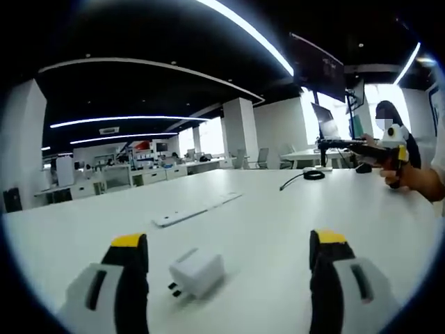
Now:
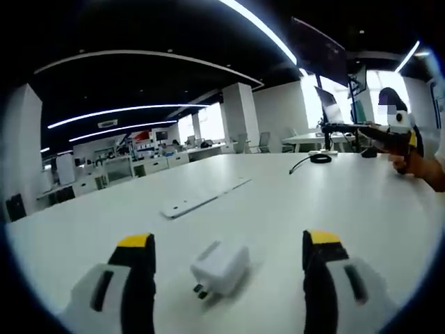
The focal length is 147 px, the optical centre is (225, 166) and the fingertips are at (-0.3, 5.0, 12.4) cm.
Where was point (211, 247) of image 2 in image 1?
[190, 252]
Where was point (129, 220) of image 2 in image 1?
[123, 226]
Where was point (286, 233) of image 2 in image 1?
[271, 248]
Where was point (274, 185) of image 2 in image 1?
[266, 200]
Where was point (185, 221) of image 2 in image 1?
[175, 230]
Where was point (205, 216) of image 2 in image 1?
[193, 227]
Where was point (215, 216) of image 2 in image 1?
[203, 227]
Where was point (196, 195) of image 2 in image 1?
[188, 207]
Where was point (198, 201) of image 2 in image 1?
[189, 213]
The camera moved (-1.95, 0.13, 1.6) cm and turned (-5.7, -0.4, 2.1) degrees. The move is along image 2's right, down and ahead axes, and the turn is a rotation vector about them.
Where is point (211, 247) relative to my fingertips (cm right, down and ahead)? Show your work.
Match in image 1: (190, 252)
Lens distortion: too large to triangulate
Depth ≈ 12.1 cm
Right of the camera ≈ -1.3 cm
Down from the camera ≈ 7.5 cm
Offset = (right, down, depth) − fingertips = (-1.3, 7.5, 12.1) − (-0.3, 5.0, 12.4) = (-1.0, 2.5, -0.3) cm
Is that point where the fingertips would close? no
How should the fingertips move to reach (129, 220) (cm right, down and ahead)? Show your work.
Match in image 1: (123, 226)
Lens distortion: too large to triangulate
Depth ≈ 25.5 cm
Right of the camera ≈ -21.1 cm
Down from the camera ≈ 11.9 cm
Offset = (right, down, depth) − fingertips = (-21.1, 11.9, 25.5) − (-0.3, 5.0, 12.4) = (-20.8, 6.9, 13.1) cm
Is that point where the fingertips would close? no
